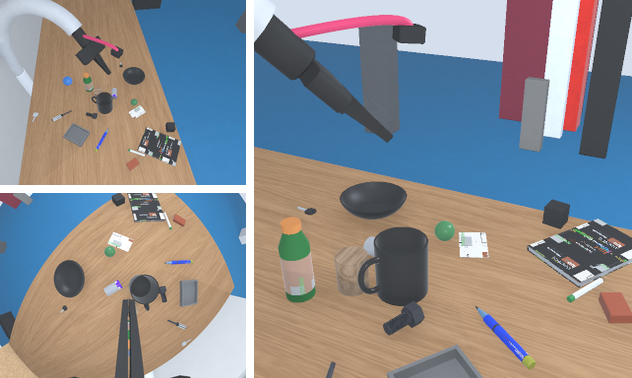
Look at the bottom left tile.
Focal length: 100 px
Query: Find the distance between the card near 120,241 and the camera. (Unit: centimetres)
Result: It's roughly 37 centimeters from the lens.
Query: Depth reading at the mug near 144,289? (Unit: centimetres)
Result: Depth: 39 centimeters.
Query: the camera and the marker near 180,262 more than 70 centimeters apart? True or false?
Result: False.
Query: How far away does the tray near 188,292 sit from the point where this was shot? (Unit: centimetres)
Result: About 39 centimeters.
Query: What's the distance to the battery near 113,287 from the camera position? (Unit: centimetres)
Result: I'd estimate 36 centimeters.
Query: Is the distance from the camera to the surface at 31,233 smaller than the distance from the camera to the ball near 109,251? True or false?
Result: False.
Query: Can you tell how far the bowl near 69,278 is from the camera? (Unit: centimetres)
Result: The depth is 39 centimeters.
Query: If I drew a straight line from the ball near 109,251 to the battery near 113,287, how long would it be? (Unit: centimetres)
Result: That's roughly 12 centimeters.
